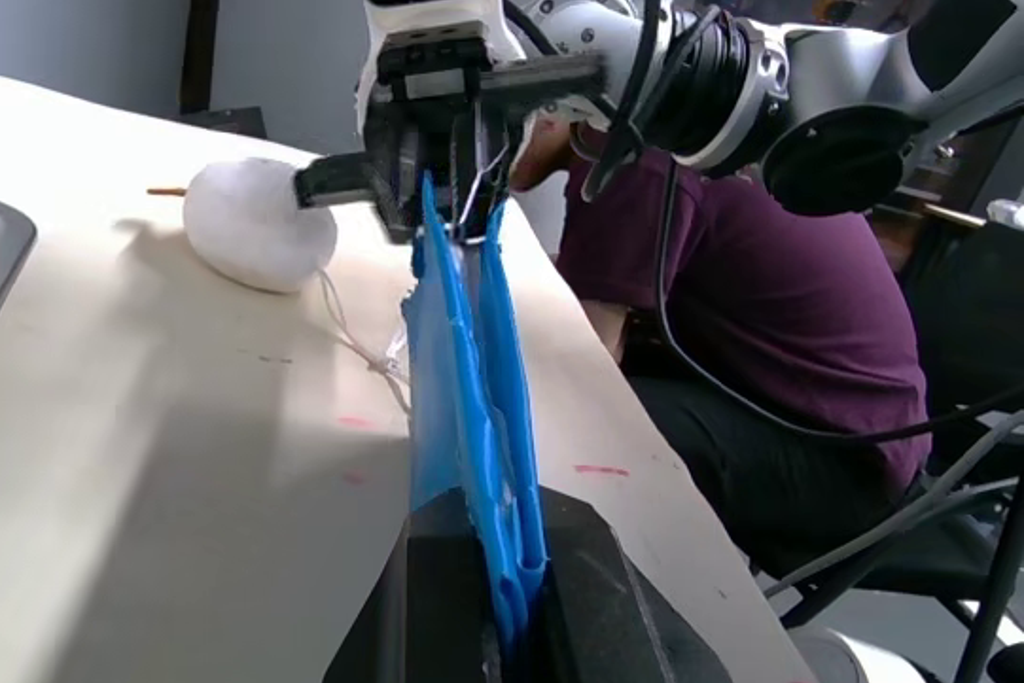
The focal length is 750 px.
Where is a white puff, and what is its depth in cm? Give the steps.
Position in the image: (248, 227)
Endpoints: (208, 167), (305, 281)
Size in the image = √((305 − 208)² + (281 − 167)²) = 150 px
Real size ≈ 6.6 cm
Depth = focal length × real size / size in the image = 750 × 6.6 / 150 = 33.0 cm
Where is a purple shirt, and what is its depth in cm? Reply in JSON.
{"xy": [786, 303], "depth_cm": 90.1}
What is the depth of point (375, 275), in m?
0.37
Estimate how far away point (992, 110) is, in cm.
29.4
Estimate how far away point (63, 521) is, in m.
0.17
